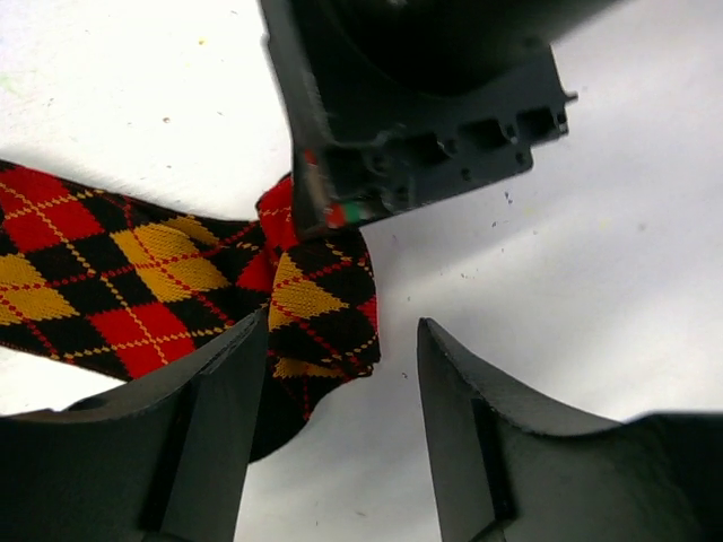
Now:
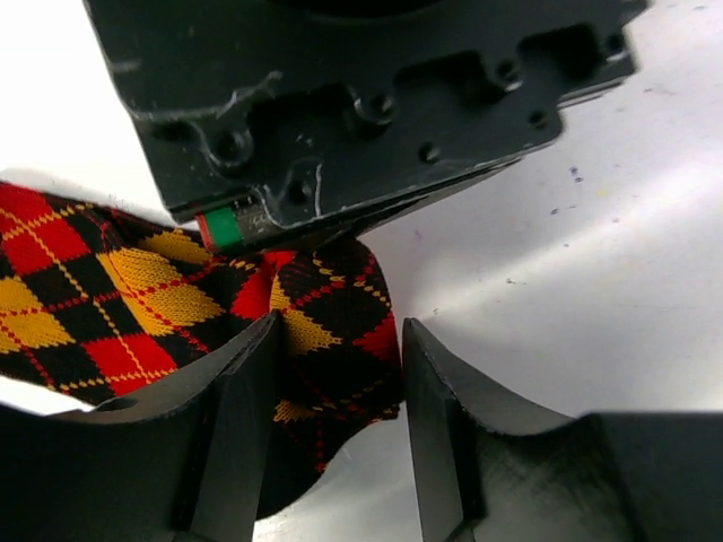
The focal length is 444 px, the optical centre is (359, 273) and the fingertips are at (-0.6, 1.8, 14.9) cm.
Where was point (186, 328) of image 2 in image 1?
[203, 293]
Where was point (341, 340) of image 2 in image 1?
[348, 305]
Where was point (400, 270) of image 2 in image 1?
[380, 262]
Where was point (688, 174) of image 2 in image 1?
[580, 200]
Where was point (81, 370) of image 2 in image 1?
[86, 340]
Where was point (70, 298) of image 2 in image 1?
[76, 274]
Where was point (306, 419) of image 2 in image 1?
[297, 377]
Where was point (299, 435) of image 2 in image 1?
[293, 389]
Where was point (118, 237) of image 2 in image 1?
[142, 216]
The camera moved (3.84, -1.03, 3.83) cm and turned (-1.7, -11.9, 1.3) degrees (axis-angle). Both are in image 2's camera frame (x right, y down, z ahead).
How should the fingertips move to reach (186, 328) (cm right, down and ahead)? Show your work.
In image 1: (203, 293)
Lens distortion: small
Without the rotation = (203, 293) rotated by (1.7, 11.9, -1.3) degrees = (301, 281)
Shift in x = 301 − 186 = 115 px
Pixels from centre = 301 − 359 = -58 px
Depth = (focal length × move right − pixels from centre × move ahead) / shift = (444 × 3.84 − (-58) × 3.83) / 115 = (1704.96 − (-222.14)) / 115 = 1927.1 / 115 = 16.8 cm
Right of the camera = (x − centre x) × depth / focal length = (186 − 359) × 16.8 / 444 = -6.5 cm
Down from the camera = (y − centre y) × depth / focal length = (328 − 273) × 16.8 / 444 = 2.1 cm
Offset = (right, down, depth) − fingertips = (-6.5, 2.1, 16.8) − (-0.6, 1.8, 14.9) = (-5.9, 0.3, 1.9) cm
Would closing now pinch that exact spot? no
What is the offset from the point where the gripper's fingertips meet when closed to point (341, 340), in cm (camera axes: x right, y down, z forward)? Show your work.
In image 1: (348, 305)
Lens distortion: small
Without the rotation = (348, 305) rotated by (1.7, 11.9, -1.3) degrees = (442, 291)
Shift in x = 442 − 341 = 101 px
Pixels from centre = 442 − 359 = 83 px
Depth = (focal length × move right − pixels from centre × move ahead) / shift = (444 × 3.84 − 83 × 3.83) / 101 = (1704.96 − 317.89) / 101 = 1387.07 / 101 = 13.7 cm
Right of the camera = (x − centre x) × depth / focal length = (341 − 359) × 13.7 / 444 = -0.6 cm
Down from the camera = (y − centre y) × depth / focal length = (340 − 273) × 13.7 / 444 = 2.1 cm
Offset = (right, down, depth) − fingertips = (-0.6, 2.1, 13.7) − (-0.6, 1.8, 14.9) = (0.0, 0.3, -1.2) cm
Would closing now pinch that exact spot? yes
